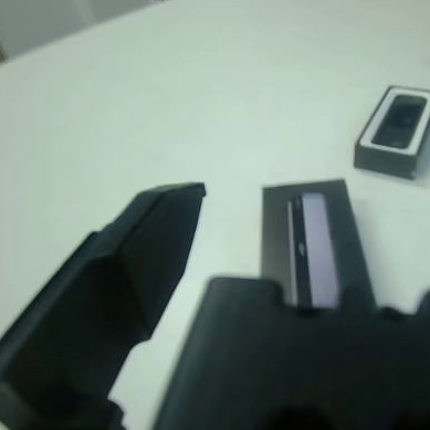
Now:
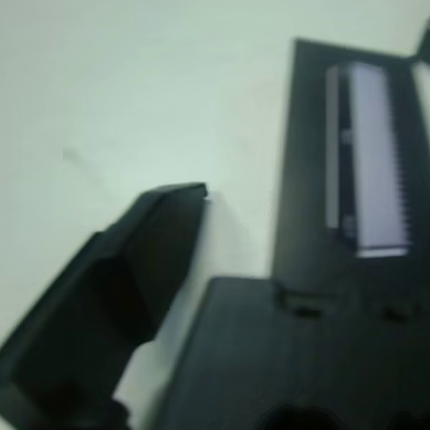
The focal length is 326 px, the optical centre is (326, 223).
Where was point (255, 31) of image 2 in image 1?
[238, 181]
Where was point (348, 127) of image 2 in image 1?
[302, 241]
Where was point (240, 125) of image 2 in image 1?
[237, 253]
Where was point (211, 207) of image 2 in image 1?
hidden
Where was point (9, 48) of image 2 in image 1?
[79, 237]
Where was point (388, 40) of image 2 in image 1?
[333, 159]
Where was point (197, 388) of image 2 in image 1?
on the gripper
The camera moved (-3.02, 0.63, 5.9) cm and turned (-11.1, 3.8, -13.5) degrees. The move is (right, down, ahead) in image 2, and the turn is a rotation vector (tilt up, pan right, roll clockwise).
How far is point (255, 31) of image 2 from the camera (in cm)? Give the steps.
Match in image 1: (238, 181)
Lens distortion: small
Corrected for the turn = (238, 181) rotated by (11.1, -3.8, 13.5) degrees = (230, 89)
Shift in y = 89 - 31 = 58 px
Pixels from centre = 89 - 223 = -134 px
Depth = (focal length * move down - pixels from centre * move ahead) / shift = (326 * 0.63 - (-134) * 5.9) / 58 = (205.38 - (-790.6)) / 58 = 995.98 / 58 = 17.2 cm
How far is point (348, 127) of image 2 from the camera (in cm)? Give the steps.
Match in image 1: (302, 241)
Lens distortion: small
Corrected for the turn = (302, 241) rotated by (11.1, -3.8, 13.5) degrees = (284, 169)
Shift in x = 284 - 348 = -64 px
Pixels from centre = 284 - 326 = -42 px
Depth = (focal length * move right - pixels from centre * move ahead) / shift = (326 * (-3.02) - (-42) * 5.9) / (-64) = (-984.52 - (-247.8)) / (-64) = -736.72 / (-64) = 11.5 cm
